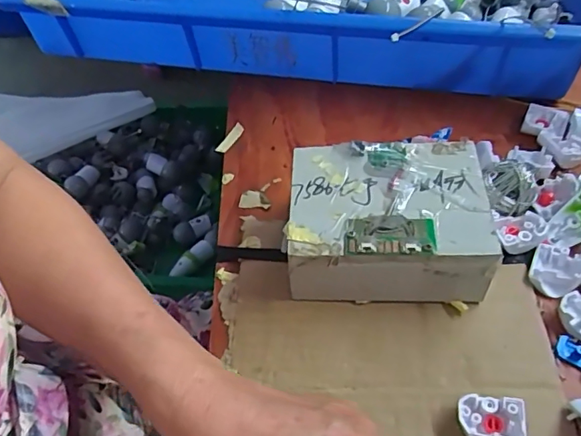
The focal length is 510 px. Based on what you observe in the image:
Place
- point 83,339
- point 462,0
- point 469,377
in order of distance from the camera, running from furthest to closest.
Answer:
point 462,0 → point 469,377 → point 83,339

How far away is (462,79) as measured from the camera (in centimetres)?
45.5

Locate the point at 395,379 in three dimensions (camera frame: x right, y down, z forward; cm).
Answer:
(6.3, 9.7, 30.8)

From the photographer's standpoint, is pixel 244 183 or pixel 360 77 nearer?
pixel 244 183

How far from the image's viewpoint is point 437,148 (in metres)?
0.351

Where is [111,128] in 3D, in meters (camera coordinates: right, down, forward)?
(-0.307, -0.153, 0.854)

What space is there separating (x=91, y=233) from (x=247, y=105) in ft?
0.716

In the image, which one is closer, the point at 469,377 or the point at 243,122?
the point at 469,377

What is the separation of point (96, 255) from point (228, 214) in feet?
0.420

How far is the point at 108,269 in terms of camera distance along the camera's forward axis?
281 millimetres

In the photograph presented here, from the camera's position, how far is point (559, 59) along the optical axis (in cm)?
41.7

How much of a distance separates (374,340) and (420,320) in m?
0.034

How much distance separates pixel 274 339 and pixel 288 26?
10.27 inches

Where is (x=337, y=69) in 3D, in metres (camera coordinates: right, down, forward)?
(0.043, -0.136, 0.468)

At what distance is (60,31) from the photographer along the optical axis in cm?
49.8

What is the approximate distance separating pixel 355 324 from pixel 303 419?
0.114 metres

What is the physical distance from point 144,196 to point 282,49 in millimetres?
438

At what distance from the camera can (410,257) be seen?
0.983 ft

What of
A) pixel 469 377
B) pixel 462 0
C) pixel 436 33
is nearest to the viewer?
pixel 469 377

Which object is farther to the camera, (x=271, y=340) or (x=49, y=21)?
(x=49, y=21)

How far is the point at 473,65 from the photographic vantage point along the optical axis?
43.6 cm

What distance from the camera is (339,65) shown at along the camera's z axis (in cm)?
46.1

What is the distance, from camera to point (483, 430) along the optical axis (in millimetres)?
280
